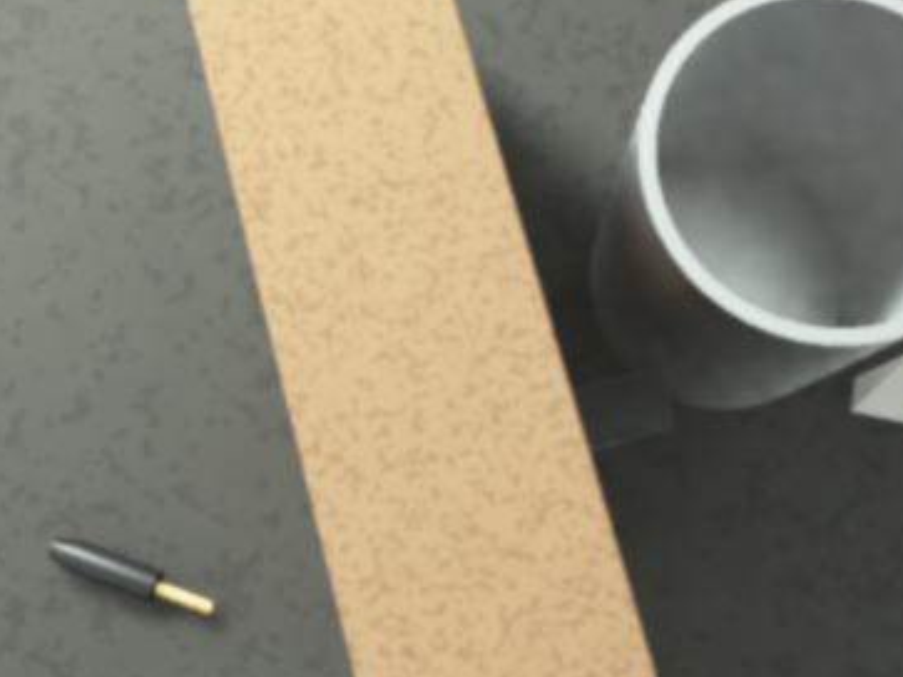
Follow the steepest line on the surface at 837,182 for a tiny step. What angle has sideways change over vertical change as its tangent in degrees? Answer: approx. 0 degrees
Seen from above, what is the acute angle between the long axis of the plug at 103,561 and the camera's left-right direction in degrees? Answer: approx. 21 degrees
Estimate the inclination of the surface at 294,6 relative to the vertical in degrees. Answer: approx. 90 degrees
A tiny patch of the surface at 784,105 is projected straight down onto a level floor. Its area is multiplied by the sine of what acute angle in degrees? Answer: approx. 0 degrees
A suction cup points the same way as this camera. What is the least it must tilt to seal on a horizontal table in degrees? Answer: approx. 10 degrees
